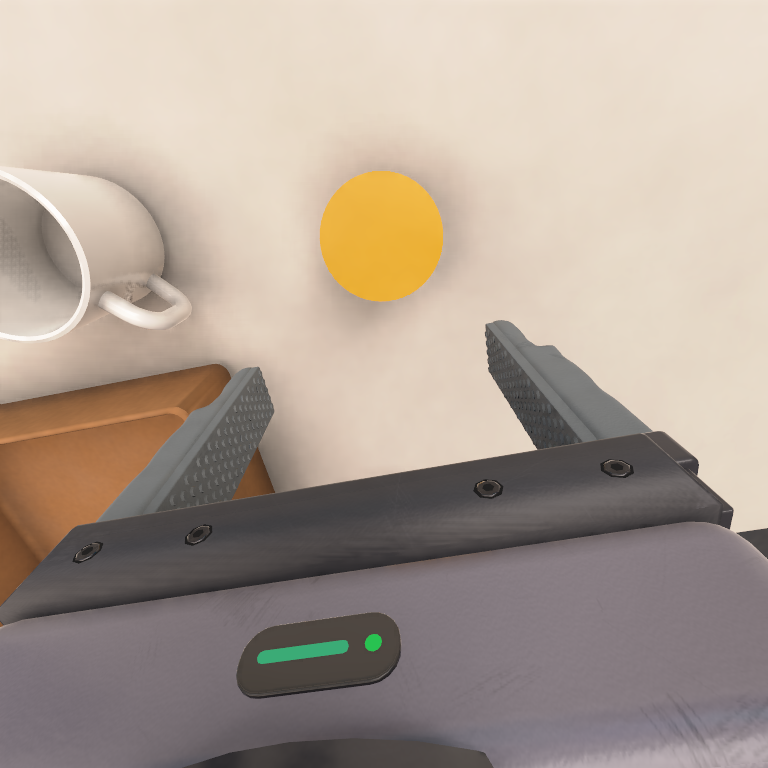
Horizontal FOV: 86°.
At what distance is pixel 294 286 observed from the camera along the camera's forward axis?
1.008ft

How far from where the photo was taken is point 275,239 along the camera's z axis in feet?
0.962

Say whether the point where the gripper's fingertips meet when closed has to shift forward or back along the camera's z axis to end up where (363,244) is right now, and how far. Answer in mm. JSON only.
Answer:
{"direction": "forward", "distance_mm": 34}

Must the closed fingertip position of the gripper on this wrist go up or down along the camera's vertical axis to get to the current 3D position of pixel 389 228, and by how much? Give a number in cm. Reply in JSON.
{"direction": "up", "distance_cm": 7.6}

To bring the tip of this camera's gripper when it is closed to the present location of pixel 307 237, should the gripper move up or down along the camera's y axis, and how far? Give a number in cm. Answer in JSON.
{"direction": "up", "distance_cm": 9.8}

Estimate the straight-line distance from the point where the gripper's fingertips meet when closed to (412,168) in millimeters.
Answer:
167

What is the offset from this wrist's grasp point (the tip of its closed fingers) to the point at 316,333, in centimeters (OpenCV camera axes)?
(-4.9, -3.3, 13.7)

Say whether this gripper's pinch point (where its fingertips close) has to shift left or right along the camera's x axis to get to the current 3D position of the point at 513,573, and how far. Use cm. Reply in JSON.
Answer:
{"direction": "right", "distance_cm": 2.0}

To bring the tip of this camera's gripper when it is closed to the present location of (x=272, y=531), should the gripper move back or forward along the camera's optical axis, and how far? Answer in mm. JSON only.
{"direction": "back", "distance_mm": 117}

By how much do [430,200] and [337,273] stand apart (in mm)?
62

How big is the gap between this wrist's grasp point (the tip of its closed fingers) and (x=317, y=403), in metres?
0.173

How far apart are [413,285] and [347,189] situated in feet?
0.196

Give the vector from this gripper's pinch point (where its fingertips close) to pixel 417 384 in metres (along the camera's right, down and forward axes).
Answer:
(0.032, 0.007, 0.156)

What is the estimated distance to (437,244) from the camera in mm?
219

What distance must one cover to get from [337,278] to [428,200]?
0.063m

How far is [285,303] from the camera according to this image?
31.3cm

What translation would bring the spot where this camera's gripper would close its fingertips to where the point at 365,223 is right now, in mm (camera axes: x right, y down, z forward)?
(-6, -78, 29)

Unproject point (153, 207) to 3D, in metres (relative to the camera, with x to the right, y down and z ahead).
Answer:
(-0.160, -0.123, 0.284)

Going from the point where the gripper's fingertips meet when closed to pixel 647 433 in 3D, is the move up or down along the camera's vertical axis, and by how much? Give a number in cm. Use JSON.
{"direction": "down", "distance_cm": 1.7}

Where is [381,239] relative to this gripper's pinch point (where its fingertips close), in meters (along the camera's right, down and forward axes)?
(0.003, -0.071, 0.033)
